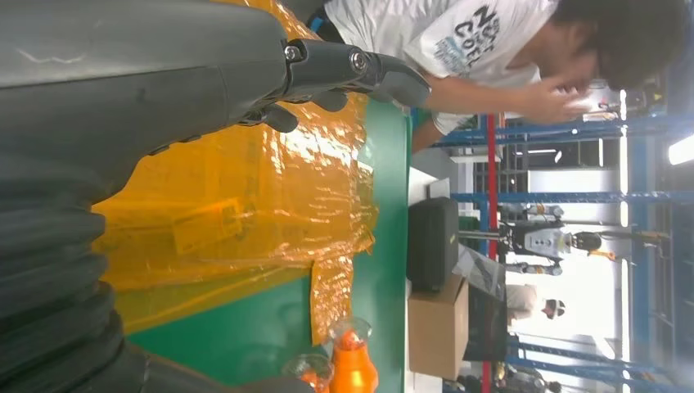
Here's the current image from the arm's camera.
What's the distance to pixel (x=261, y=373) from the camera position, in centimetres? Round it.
approximately 39 cm
